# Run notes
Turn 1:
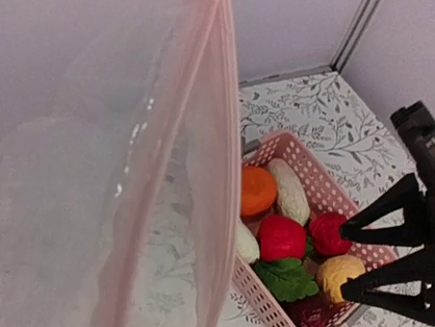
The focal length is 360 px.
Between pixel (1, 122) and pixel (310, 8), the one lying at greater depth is pixel (310, 8).
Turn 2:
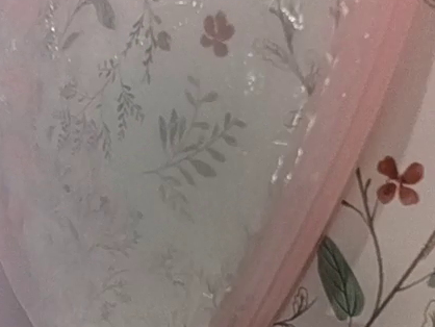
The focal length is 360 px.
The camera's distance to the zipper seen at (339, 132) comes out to 96 mm.
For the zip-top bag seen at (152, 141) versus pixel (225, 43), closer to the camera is pixel (225, 43).
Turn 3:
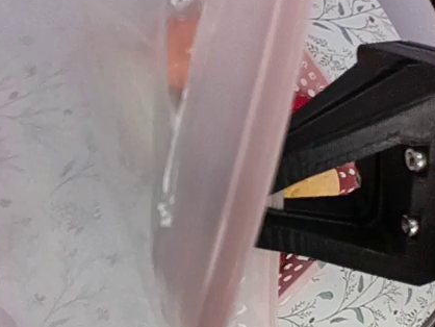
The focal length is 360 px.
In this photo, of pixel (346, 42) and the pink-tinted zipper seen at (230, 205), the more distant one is pixel (346, 42).
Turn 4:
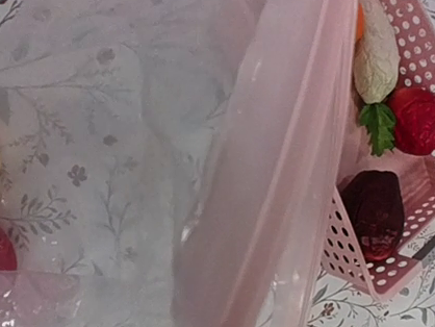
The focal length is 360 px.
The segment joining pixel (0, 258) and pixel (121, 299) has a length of 106 mm.
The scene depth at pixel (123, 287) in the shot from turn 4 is 278 mm.
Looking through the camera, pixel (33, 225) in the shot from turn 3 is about 300 mm away.
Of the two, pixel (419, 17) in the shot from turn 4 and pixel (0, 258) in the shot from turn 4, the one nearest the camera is pixel (0, 258) in the shot from turn 4.
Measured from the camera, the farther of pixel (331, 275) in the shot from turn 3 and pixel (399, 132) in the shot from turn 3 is pixel (331, 275) in the shot from turn 3.
